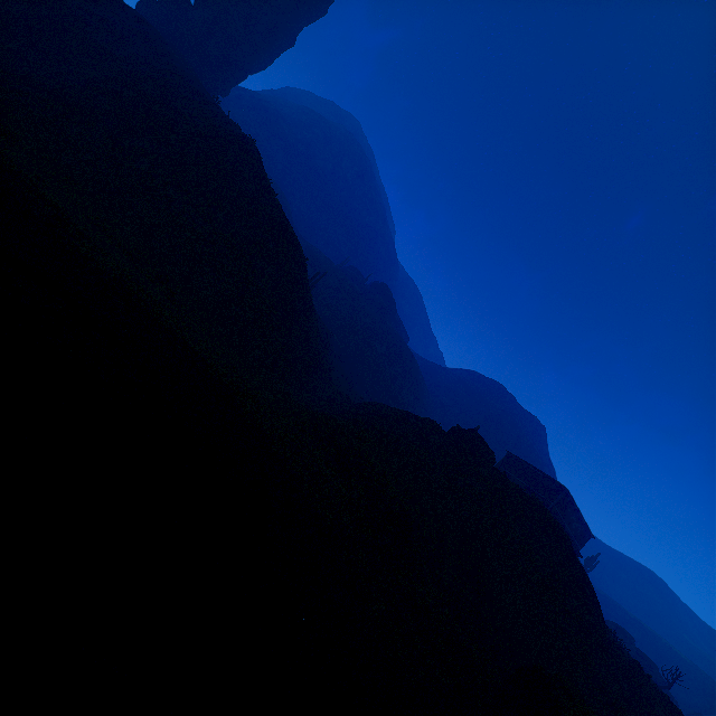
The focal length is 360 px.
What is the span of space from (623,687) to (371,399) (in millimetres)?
36580

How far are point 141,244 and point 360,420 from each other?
17830mm

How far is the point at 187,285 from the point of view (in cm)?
2147

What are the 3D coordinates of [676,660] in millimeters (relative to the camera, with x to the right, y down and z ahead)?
(59567, 56636, 67000)

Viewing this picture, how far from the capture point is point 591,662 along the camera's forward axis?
1895 centimetres

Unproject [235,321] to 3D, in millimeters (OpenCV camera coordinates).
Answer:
(-8100, -2404, 23672)

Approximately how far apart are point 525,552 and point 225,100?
96654mm

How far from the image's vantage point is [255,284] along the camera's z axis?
25703 mm

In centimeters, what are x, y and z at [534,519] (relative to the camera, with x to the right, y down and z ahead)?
(1136, 1042, 2308)

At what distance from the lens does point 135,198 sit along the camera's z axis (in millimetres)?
20984

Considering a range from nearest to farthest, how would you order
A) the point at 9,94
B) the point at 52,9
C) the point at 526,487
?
the point at 9,94, the point at 52,9, the point at 526,487

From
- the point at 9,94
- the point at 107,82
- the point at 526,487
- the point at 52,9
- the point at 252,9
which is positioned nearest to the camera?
the point at 9,94

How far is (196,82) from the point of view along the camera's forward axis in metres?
35.5

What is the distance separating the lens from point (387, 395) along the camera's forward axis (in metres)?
57.0

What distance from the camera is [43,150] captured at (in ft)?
56.5

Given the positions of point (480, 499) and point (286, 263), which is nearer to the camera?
point (480, 499)

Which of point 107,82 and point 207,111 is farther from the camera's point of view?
point 207,111

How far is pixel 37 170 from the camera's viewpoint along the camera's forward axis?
45.1 feet

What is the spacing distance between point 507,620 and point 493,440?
196ft

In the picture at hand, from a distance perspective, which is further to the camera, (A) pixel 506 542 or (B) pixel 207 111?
(B) pixel 207 111

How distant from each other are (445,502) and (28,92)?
3176 centimetres

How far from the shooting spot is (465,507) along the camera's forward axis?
21.5 meters

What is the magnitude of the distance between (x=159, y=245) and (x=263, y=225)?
341 inches
